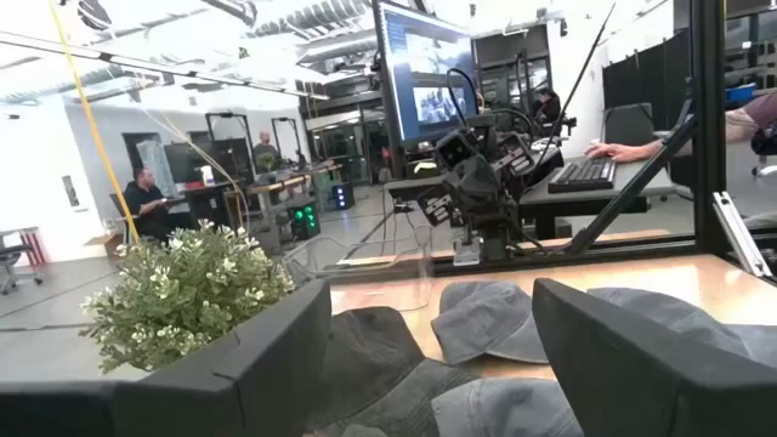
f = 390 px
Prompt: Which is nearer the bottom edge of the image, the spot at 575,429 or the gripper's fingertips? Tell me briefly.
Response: The spot at 575,429 is nearer the bottom of the image than the gripper's fingertips.

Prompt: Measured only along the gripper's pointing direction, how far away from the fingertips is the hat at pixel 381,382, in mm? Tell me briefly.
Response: 218 millimetres forward.

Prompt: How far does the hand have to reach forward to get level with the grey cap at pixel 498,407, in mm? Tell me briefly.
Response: 136 millimetres or so.

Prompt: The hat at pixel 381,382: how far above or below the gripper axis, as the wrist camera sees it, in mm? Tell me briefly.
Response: Looks like 230 millimetres down.

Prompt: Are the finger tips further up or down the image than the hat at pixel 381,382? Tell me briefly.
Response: The finger tips are further up in the image.

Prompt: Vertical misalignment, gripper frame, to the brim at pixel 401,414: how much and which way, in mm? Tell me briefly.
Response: Move 234 millimetres down.

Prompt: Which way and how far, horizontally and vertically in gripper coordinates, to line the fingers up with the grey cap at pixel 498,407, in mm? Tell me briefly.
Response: Shift 71 millimetres right and 179 millimetres down.

